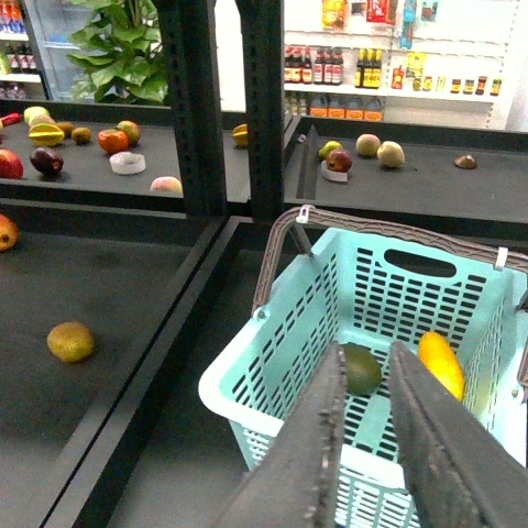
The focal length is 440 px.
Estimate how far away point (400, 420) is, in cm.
8.4
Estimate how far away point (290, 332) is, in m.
0.557
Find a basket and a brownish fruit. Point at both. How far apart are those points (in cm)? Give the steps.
Basket: pixel (419, 287), depth ≈ 66.7 cm
Brownish fruit: pixel (72, 342), depth ≈ 66.2 cm
Offset in the image plane ≈ 53.5 cm
Depth offset = 66.7 - 66.2 = 0.5 cm
Straight-line distance = sqrt(offset in the image plane^2 + depth offset^2) = sqrt(53.5^2 + 0.5^2) = 53.5 cm
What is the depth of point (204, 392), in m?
0.402
